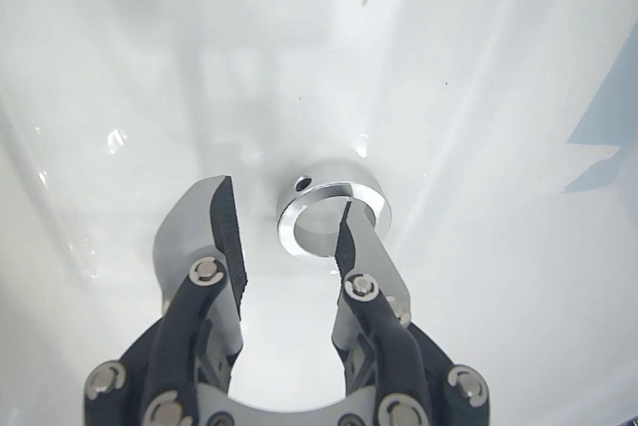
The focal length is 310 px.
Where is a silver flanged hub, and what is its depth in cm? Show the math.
Position in the image: (327, 181)
Opposite edges: (277, 227), (380, 188)
Apparent size = sqrt((380 - 277)^2 + (227 - 188)^2) = 110 px
True size: about 4.6 cm
Depth = focal length * true size / apparent size = 310 * 4.6 / 110 = 13.0 cm
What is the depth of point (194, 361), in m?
0.068
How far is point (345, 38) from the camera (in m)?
0.100
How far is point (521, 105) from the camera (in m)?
0.121
